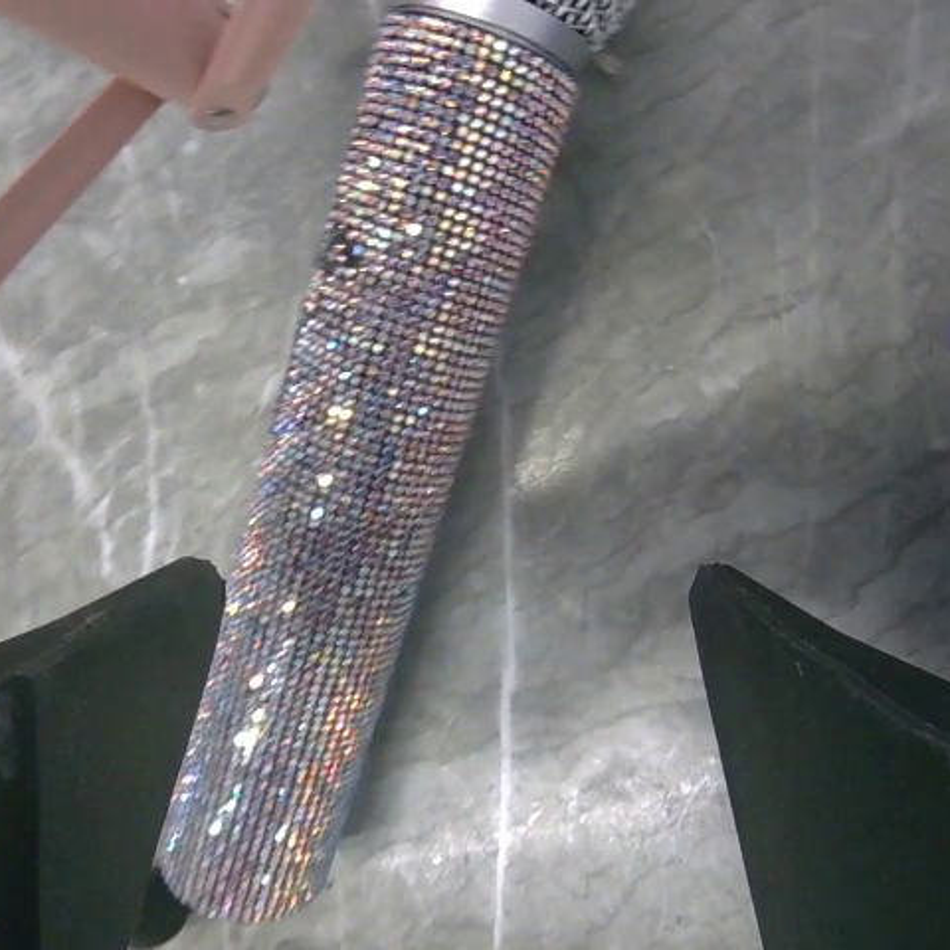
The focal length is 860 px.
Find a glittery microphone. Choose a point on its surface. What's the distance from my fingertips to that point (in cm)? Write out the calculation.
Where the fingertips would meet: pixel (449, 579), depth ≈ 14.9 cm
Glittery microphone: pixel (470, 84), depth ≈ 14.5 cm
Forward = object depth - fingertip depth = 14.5 - 14.9 = -0.4 cm
Right of the fingertips ≈ 0.4 cm
Down from the fingertips ≈ -8.4 cm
Distance = √(forward² + right² + down²) = √((-0.4)² + 0.4² + (-8.4)²) = 8.4 cm
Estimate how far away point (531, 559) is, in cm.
19.1
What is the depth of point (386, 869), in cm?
20.9
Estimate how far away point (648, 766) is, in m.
0.186
